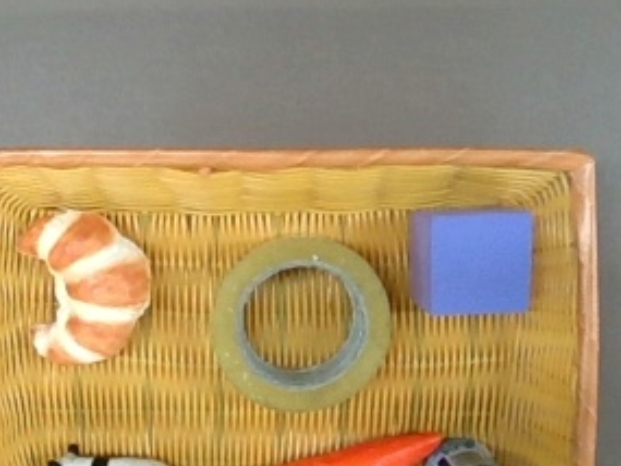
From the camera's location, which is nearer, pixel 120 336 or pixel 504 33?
pixel 120 336

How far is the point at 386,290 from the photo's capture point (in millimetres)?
575

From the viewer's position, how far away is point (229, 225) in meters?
0.568

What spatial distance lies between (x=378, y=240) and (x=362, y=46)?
0.414 feet

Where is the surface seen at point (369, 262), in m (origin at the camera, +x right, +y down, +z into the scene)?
(0.039, 0.021, 0.574)

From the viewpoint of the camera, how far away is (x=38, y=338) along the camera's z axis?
533mm

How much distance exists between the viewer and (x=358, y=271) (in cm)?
52.3

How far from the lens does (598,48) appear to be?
58.4 centimetres

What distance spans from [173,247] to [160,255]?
1.1cm

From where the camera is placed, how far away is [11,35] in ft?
1.825

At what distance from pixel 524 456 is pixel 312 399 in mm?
154

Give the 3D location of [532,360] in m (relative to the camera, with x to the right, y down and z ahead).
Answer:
(0.145, 0.084, 0.562)

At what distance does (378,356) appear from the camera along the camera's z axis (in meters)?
0.527

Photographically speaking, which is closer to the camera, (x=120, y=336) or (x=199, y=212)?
(x=120, y=336)

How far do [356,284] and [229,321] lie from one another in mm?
81

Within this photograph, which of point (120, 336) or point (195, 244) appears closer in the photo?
point (120, 336)

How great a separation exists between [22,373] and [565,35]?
1.384 feet

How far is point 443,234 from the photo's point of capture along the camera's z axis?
0.512 metres

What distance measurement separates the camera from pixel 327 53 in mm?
572

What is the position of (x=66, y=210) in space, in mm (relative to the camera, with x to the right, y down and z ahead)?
(-162, -15, 555)

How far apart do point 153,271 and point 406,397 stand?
19.3 cm
